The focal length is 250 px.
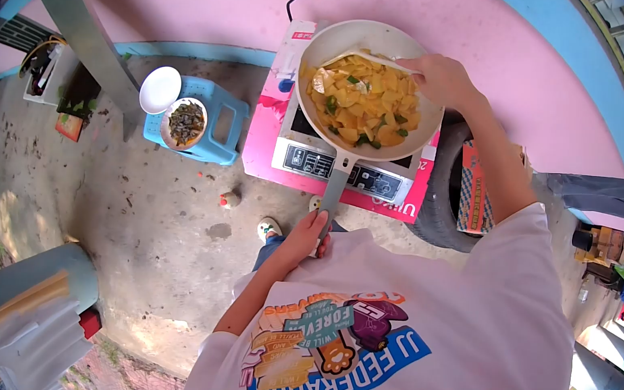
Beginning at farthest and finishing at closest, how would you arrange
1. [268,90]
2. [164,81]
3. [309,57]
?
[164,81]
[268,90]
[309,57]

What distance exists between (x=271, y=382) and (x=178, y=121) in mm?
911

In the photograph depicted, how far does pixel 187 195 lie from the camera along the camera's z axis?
135.6 centimetres

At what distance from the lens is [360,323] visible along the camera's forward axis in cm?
23.5

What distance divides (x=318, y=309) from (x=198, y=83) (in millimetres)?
917

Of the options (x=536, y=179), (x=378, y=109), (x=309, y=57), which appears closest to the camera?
(x=309, y=57)

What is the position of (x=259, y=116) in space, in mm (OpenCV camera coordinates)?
(-144, -221, 657)

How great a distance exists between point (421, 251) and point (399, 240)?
0.177m

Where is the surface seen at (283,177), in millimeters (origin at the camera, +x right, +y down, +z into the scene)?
(-78, -47, 684)

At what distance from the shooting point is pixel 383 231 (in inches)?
55.76

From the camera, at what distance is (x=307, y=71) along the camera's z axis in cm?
49.7

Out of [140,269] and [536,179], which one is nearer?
[140,269]

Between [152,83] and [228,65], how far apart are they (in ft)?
2.286

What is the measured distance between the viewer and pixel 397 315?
23.8 centimetres

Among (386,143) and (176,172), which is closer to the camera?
(386,143)

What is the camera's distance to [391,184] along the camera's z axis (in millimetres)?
605

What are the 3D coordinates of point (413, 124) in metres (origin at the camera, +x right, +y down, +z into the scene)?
(0.239, -0.171, 0.539)

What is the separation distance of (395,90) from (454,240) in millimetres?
792

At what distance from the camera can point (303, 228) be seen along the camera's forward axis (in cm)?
44.7

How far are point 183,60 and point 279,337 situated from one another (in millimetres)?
1684

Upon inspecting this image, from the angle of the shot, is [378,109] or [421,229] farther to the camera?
[421,229]

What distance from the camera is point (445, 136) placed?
91.2 cm

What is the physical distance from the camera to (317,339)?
0.795 feet
